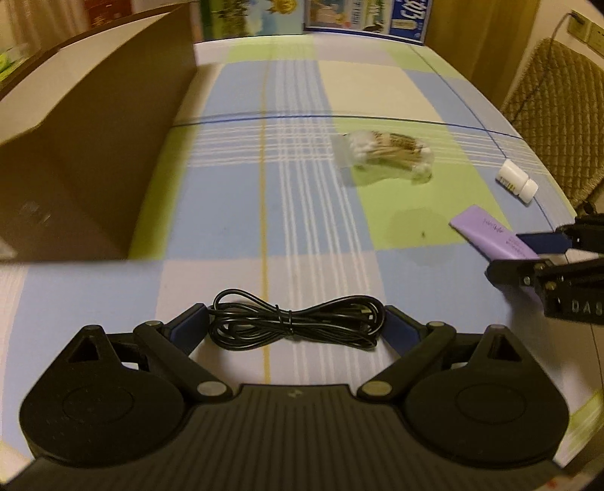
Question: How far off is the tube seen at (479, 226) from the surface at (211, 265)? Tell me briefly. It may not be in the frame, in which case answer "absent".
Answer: Straight line: 20.1 cm.

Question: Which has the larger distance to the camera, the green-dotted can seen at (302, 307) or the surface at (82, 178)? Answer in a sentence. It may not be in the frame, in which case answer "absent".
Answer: absent

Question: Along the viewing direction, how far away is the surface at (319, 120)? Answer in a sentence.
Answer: I'd estimate 27.5 cm.

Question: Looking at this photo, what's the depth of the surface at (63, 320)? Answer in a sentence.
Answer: It's roughly 14.2 cm from the lens.

